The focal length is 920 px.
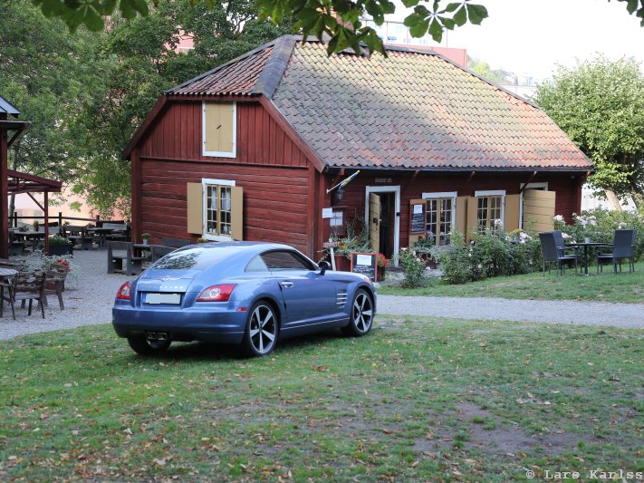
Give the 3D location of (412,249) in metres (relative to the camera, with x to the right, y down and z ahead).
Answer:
(2.29, 0.21, 23.16)

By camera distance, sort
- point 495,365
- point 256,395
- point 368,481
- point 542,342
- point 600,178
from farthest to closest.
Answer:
1. point 600,178
2. point 542,342
3. point 495,365
4. point 256,395
5. point 368,481

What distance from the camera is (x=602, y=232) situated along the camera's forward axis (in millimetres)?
24752

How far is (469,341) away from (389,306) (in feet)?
18.6

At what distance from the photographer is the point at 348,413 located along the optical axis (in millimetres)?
7537

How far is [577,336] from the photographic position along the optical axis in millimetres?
12170

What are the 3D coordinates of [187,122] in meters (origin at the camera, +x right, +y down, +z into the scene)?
(-3.93, -3.48, 26.81)

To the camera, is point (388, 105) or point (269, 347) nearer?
point (269, 347)

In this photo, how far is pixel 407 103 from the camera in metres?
27.2

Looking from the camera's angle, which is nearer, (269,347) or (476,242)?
(269,347)

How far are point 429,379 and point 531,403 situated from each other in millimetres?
1330

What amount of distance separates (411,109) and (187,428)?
21.1m

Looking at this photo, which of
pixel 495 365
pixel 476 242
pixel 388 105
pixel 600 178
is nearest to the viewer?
pixel 495 365

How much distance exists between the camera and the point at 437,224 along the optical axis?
2648 centimetres

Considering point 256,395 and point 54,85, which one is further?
point 54,85

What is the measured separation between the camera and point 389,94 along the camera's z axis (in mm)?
27080

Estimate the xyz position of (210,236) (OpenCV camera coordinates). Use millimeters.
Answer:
(-3186, -130, 26177)

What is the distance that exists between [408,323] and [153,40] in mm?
25142

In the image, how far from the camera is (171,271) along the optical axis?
34.7 feet

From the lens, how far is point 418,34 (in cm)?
735

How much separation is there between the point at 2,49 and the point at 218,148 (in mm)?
8726

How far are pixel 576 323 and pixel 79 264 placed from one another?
57.8 feet

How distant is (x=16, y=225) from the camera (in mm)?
36711
